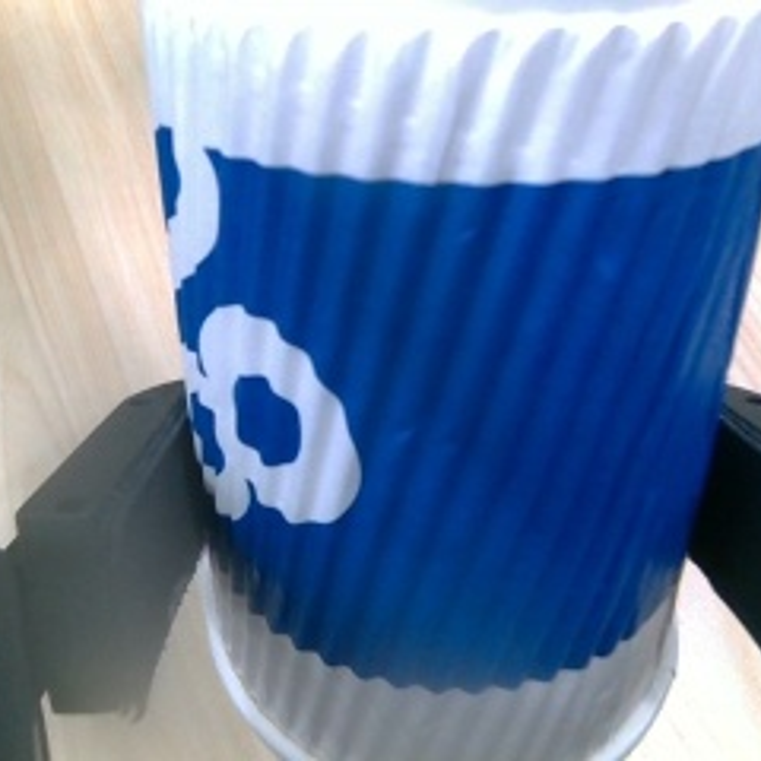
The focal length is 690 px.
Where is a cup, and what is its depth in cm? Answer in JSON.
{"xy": [464, 172], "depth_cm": 5.0}
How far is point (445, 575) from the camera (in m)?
0.065
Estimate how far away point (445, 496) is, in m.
0.062
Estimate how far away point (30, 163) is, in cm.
27.6
